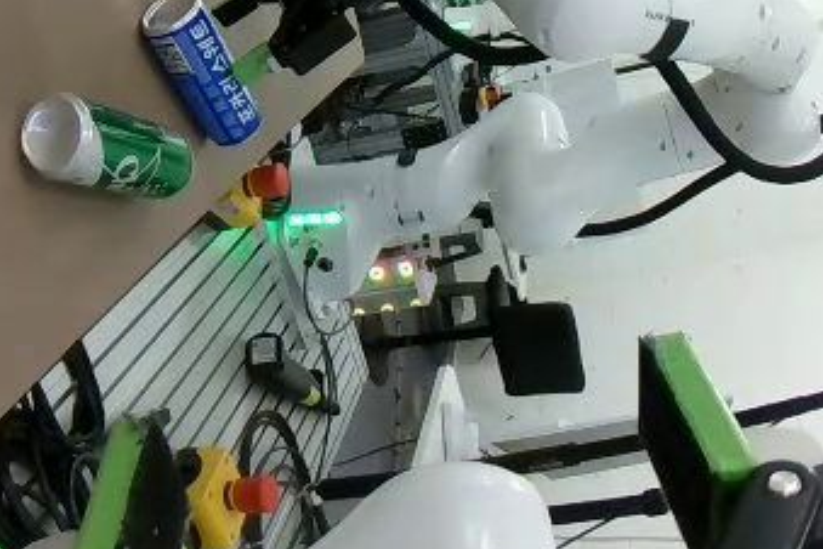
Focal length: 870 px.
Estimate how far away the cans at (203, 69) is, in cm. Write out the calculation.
True span ≈ 5.7 cm
Edges: (170, 87), (231, 56)
Span in the image = √((231 - 170)² + (87 - 56)²) = 68 px
Distance from the camera = focal length · true span / span in the image = 870 · 5.7 / 68 = 72.9 cm
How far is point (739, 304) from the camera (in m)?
4.57
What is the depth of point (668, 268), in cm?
531.3
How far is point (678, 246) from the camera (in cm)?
533.0
